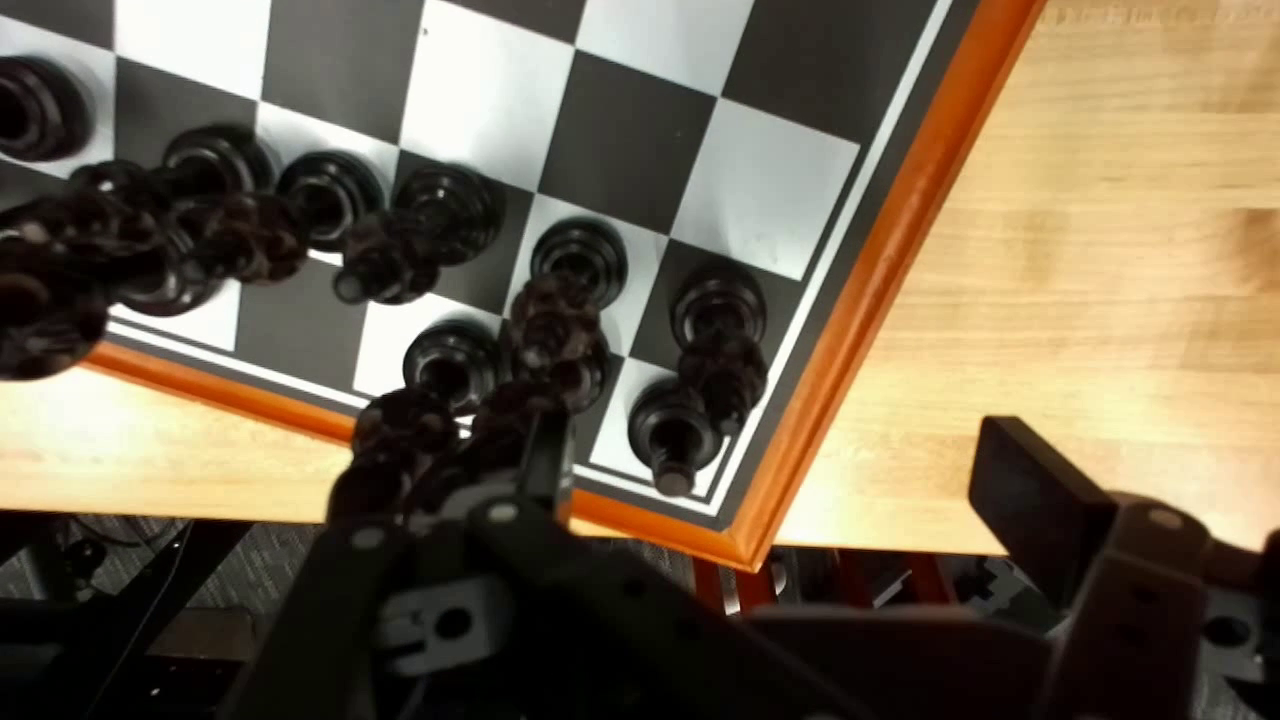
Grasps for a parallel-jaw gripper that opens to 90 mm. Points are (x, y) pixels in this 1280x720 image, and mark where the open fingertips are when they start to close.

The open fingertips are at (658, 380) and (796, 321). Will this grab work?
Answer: Yes

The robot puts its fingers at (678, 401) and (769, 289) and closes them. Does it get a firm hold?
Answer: Yes

